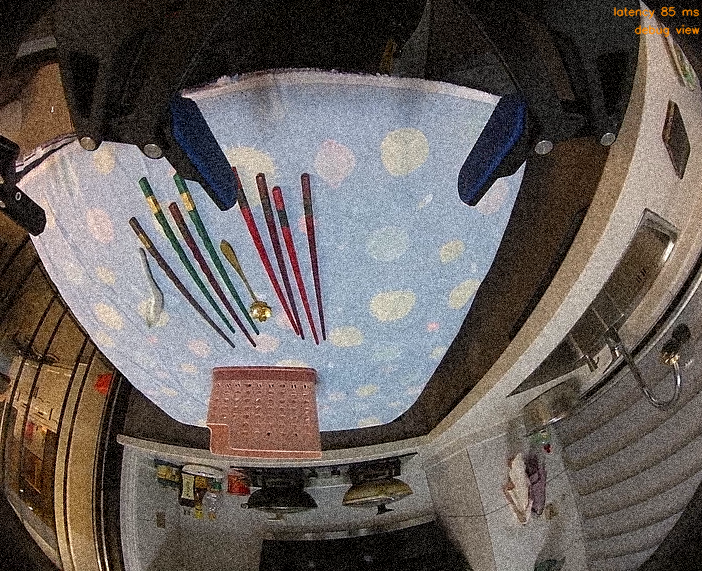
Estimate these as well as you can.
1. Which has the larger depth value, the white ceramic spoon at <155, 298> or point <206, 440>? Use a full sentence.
Of the white ceramic spoon at <155, 298> and point <206, 440>, the camera is farther from point <206, 440>.
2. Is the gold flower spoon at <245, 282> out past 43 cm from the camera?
Nope.
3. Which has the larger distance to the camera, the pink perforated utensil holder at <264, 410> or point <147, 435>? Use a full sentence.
Between the pink perforated utensil holder at <264, 410> and point <147, 435>, the more distant from the lens is point <147, 435>.
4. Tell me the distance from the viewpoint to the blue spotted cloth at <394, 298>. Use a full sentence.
From where the picture was taken, the blue spotted cloth at <394, 298> is about 34.3 cm away.
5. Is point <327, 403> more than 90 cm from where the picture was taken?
Nope.
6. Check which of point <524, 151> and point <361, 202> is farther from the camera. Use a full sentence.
Between point <524, 151> and point <361, 202>, the object deeper in the scene is point <361, 202>.
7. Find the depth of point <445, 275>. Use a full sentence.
Point <445, 275> appears at a camera distance of 32.7 cm.
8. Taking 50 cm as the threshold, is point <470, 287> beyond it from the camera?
Nope.
